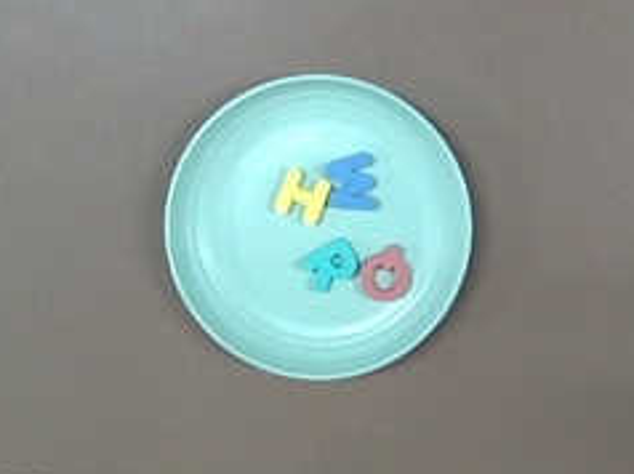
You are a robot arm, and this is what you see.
Q: Give your best guess for how wide the mint green plate is. Answer in a sentence.
A: Width-wise, the mint green plate comes in at 197 mm.
